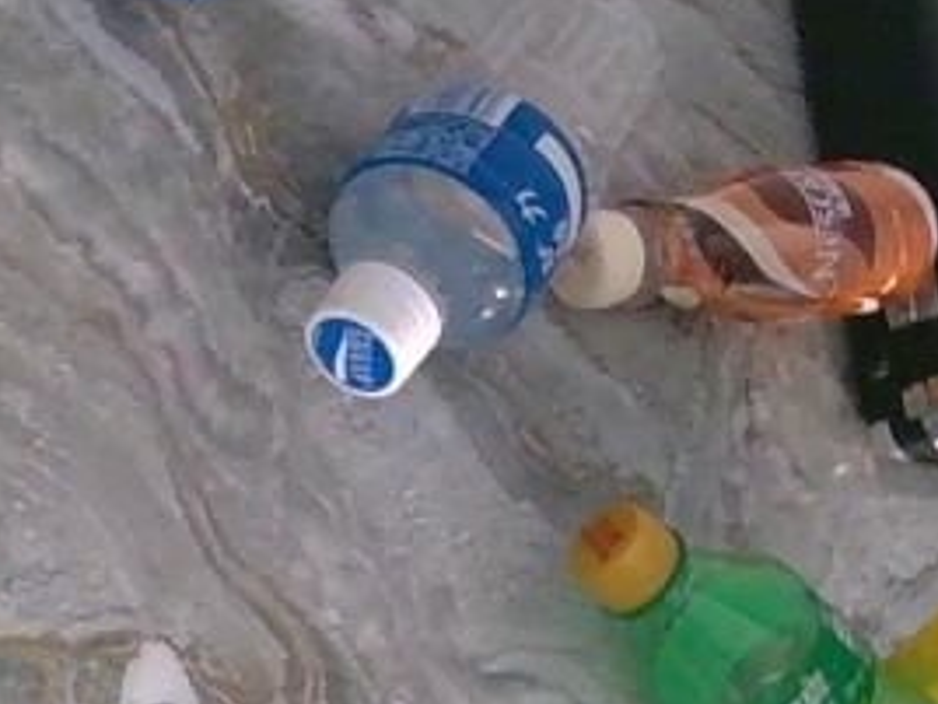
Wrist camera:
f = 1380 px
If you removed whichever of the brownish-orange bottle near <834, 239> or the yellow cap near <624, 555> is further right in the image, which would remain?
A. the brownish-orange bottle
B. the yellow cap
-> B. the yellow cap
After a left-right flip of the picture, where would the yellow cap near <624, 555> sit relative to the brownish-orange bottle near <834, 239>: right or left?
A. right
B. left
-> A. right
If the image centre were the origin and the x-axis pointed left, would the green bottle near <764, 688>'s x value be negative or positive?
A. negative
B. positive
-> A. negative
Is a left pan the correct fix for the green bottle near <764, 688> being off-centre?
A. no
B. yes
-> A. no
